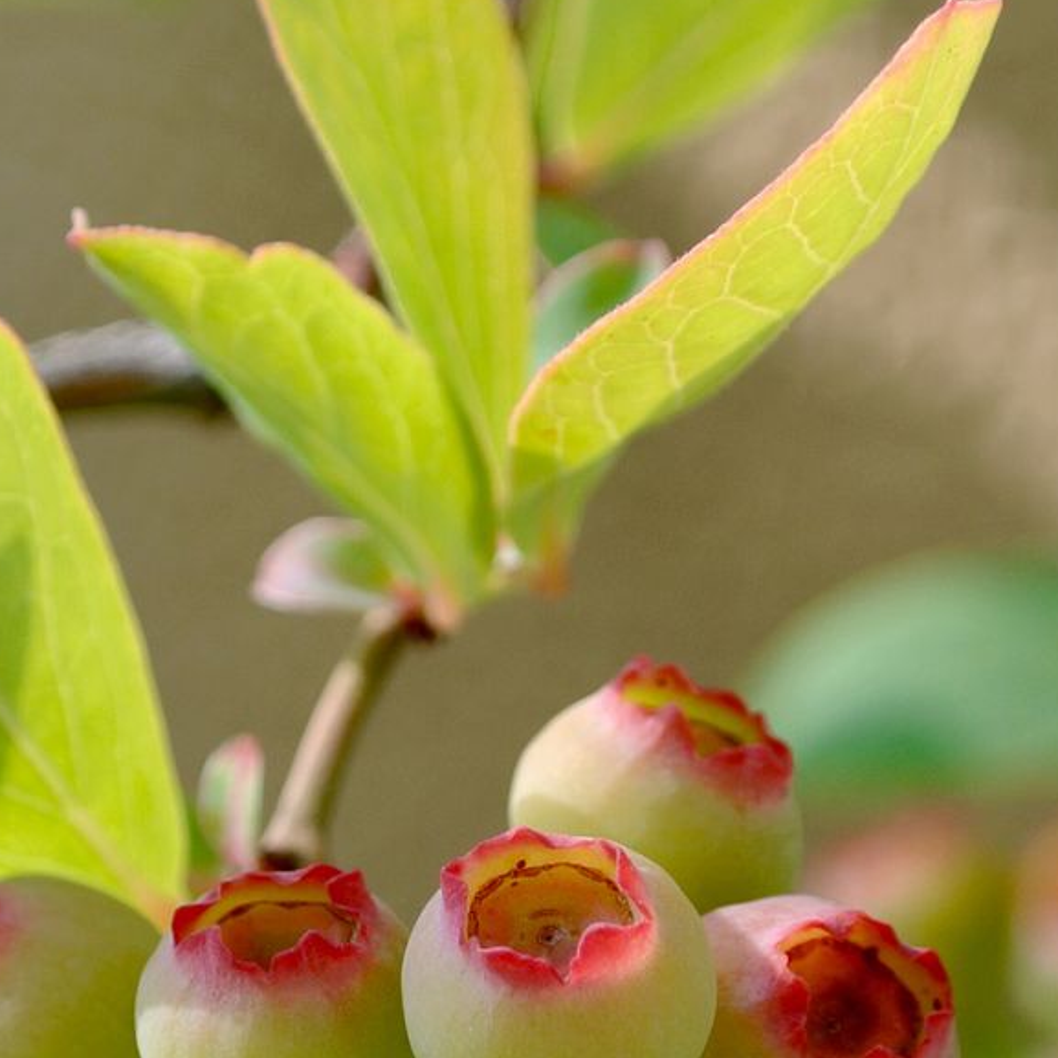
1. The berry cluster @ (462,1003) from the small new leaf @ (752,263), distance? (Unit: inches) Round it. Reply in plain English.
I'd say 1 inch.
